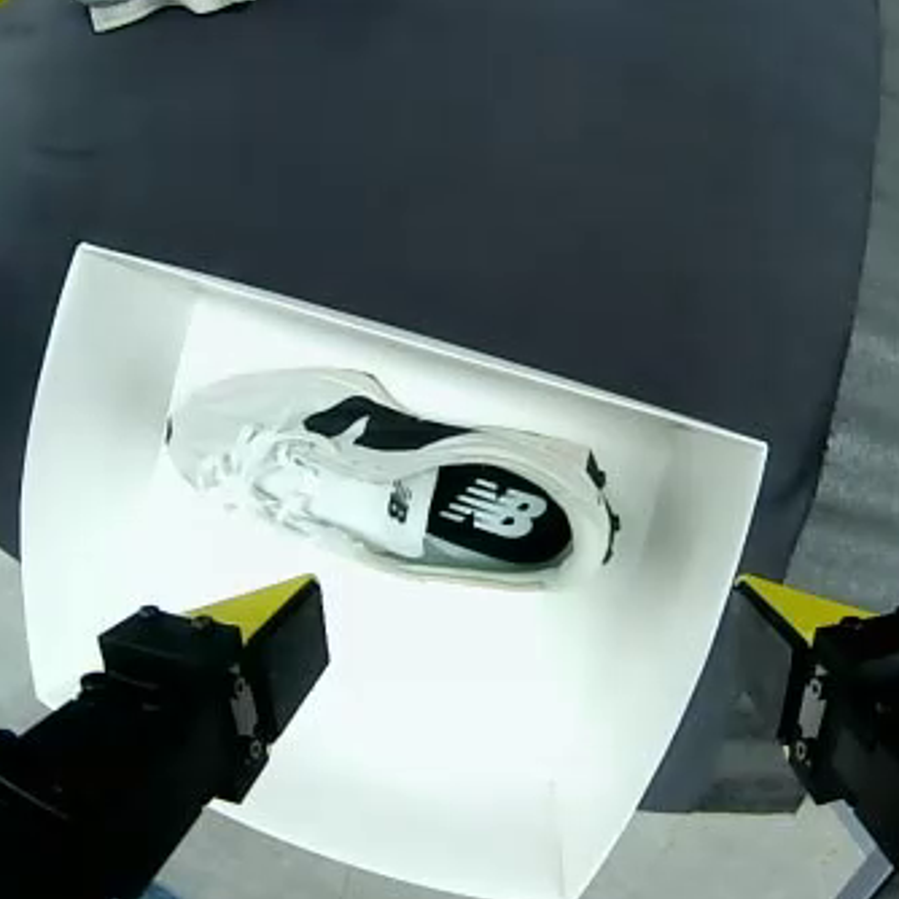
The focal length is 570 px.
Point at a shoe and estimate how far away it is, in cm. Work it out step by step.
Position in the image: (310, 450)
Edge pixels: (366, 557), (413, 414)
Size in pixels = sqrt((413 - 366)^2 + (557 - 414)^2) = 151 px
Physical size: about 8.4 cm
Distance from the camera = focal length * physical size / size in pixels = 570 * 8.4 / 151 = 31.7 cm
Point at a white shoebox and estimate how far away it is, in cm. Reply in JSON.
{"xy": [472, 749], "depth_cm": 36.2}
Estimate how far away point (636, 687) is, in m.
0.293
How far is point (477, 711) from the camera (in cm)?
36.5
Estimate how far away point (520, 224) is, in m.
0.384
